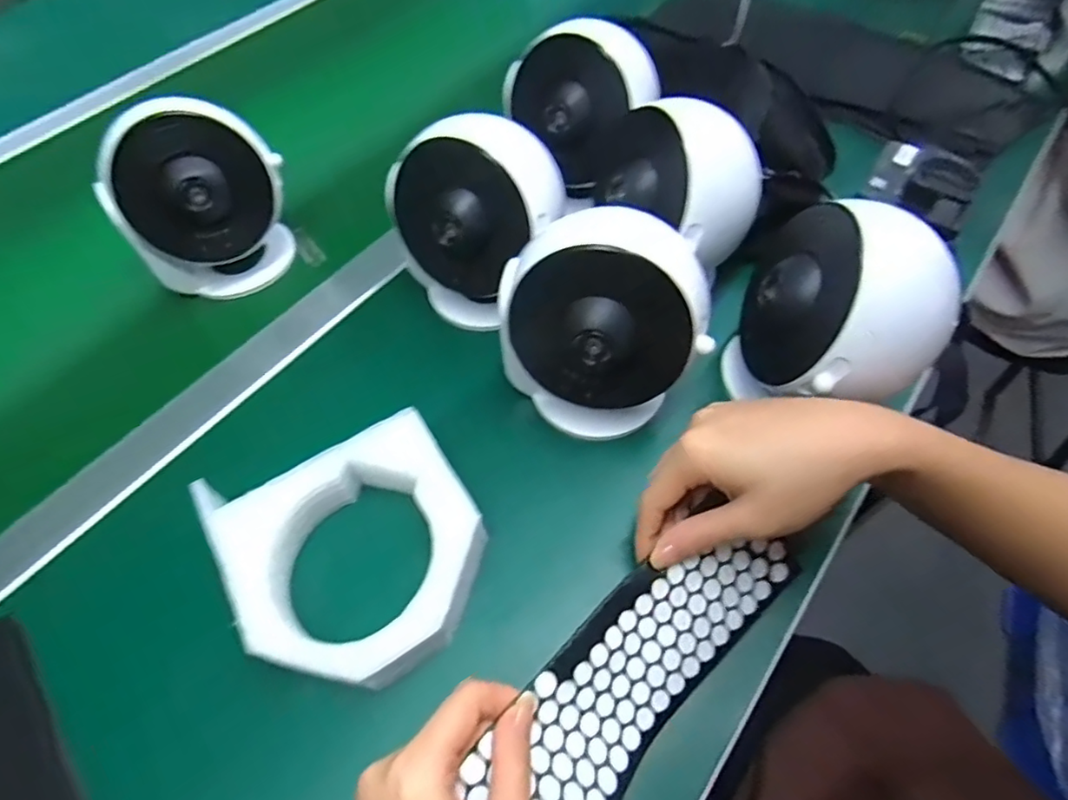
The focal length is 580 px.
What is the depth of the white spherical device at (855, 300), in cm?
29.9
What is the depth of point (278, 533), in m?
0.283
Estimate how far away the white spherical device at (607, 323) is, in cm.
31.6
